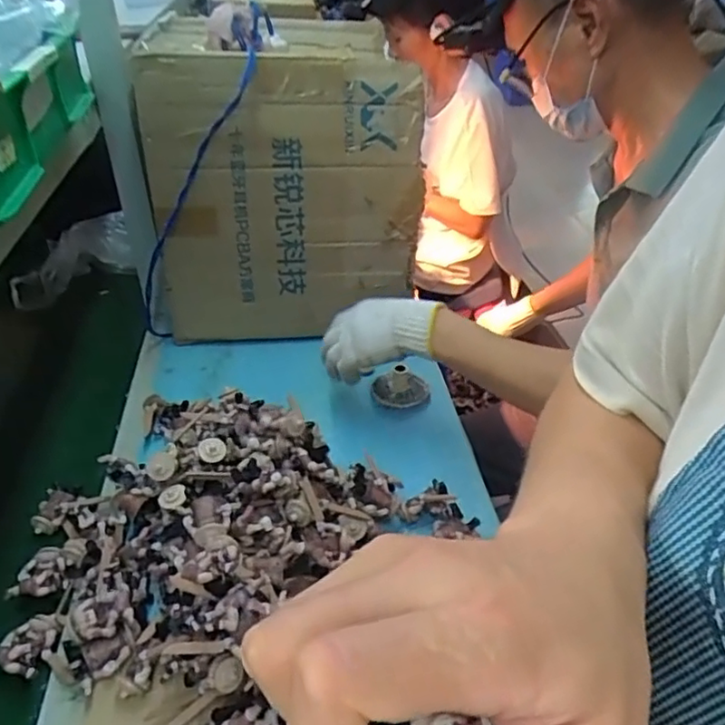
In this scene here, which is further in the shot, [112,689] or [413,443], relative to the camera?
[413,443]

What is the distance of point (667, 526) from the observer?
0.758 feet

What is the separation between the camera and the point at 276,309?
95.0cm

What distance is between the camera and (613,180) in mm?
820

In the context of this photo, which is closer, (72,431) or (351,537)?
(351,537)

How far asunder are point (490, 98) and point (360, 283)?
0.63 meters

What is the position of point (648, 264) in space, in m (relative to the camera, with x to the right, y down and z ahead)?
(0.140, -0.048, 0.304)

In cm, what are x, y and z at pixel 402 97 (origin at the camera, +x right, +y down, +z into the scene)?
(5.4, -35.4, 83.2)

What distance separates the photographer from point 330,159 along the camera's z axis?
84.8cm

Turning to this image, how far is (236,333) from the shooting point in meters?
0.97

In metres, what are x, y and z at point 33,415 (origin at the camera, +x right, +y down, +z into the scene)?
(-0.551, 0.089, 1.049)

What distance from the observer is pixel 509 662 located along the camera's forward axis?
14.3 centimetres

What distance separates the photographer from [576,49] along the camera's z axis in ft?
2.30

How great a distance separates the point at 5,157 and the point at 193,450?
0.32 metres

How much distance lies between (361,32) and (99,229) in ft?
1.78

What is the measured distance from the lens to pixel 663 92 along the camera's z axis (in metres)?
0.75

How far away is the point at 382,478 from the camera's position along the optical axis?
0.70 meters

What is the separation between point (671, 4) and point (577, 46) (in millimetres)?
118

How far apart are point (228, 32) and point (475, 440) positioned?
735 mm

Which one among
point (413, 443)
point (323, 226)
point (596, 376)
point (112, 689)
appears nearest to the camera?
point (596, 376)

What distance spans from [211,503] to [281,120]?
1.662 feet

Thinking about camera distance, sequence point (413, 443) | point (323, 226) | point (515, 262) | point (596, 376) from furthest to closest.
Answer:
1. point (515, 262)
2. point (323, 226)
3. point (413, 443)
4. point (596, 376)

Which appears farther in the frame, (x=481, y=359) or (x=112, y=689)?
(x=481, y=359)
